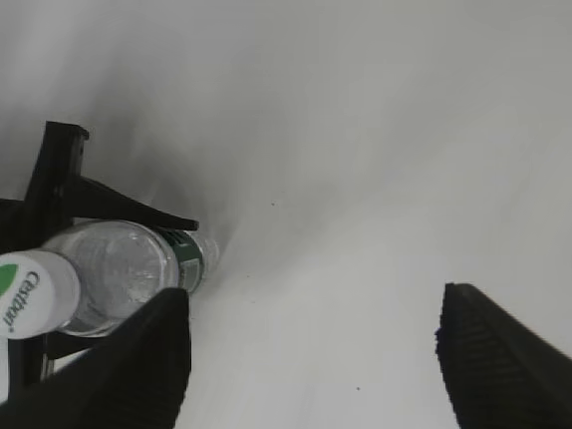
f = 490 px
Check: the bottle at (130, 265) lies to the left of the end effector? Answer: Yep
if the hand moves 2 inches straight ahead, does it still fall short of the bottle at (130, 265) Answer: Yep
